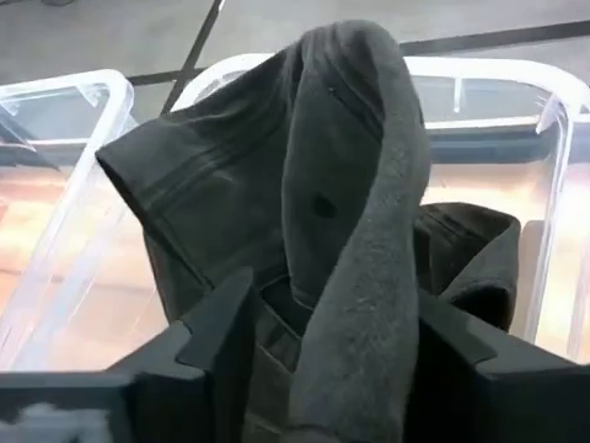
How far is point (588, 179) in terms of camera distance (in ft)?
0.437

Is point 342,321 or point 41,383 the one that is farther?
point 342,321

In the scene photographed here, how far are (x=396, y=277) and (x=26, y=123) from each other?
34.7cm

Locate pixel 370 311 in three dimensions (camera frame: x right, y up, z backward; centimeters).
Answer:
(1.3, -1.6, -7.0)

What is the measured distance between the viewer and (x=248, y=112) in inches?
5.48

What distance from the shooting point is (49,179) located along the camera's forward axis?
1.549ft

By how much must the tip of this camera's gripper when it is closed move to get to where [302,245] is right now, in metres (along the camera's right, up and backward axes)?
(-0.004, 0.010, -0.017)

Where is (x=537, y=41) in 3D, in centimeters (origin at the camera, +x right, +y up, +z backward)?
(87.0, 64.6, -145.1)

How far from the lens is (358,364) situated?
0.066 metres

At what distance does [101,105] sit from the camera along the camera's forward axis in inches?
10.51

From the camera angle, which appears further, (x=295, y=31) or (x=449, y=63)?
(x=295, y=31)

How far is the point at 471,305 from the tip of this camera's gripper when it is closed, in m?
0.057

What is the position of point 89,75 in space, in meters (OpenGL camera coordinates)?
(-0.138, 0.098, -0.261)

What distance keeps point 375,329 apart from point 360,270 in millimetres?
11

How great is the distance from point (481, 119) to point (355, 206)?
0.310 ft

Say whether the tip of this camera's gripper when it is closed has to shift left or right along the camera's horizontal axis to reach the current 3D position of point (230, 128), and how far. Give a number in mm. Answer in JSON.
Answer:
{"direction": "left", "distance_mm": 29}

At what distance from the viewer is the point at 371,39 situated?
4.01 inches

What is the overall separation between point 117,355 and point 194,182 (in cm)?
25.1

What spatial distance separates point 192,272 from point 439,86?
0.129 m

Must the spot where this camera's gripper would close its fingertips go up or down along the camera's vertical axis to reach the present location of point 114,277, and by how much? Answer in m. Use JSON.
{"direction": "down", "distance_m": 0.034}

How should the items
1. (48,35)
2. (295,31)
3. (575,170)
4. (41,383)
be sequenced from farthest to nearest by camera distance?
(48,35)
(295,31)
(575,170)
(41,383)

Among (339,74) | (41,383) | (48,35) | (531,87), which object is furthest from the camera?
(48,35)

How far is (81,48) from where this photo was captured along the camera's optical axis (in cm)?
248.3

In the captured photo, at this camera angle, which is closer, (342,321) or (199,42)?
(342,321)

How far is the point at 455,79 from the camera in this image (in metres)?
0.168

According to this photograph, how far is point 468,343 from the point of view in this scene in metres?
0.067

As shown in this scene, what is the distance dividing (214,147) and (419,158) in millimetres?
80
